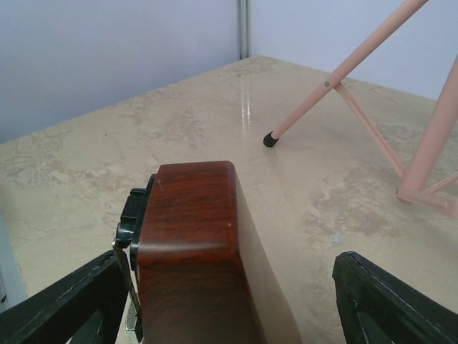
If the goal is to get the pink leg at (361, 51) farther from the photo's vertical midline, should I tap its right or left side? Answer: left
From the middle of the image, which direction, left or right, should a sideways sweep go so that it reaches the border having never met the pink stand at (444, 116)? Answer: left
